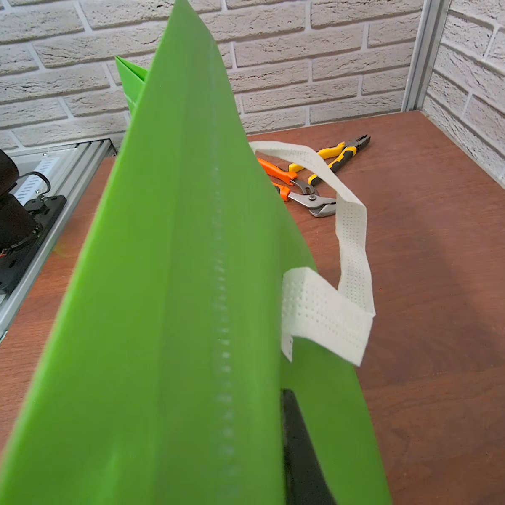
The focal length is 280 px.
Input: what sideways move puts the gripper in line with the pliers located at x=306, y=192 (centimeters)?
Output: Right by 4.8 centimeters
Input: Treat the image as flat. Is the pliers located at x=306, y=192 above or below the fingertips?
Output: Above
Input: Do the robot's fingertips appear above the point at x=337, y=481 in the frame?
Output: Yes
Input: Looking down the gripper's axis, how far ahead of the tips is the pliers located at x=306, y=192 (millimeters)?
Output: 382 millimeters
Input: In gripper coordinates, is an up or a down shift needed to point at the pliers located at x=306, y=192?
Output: Down
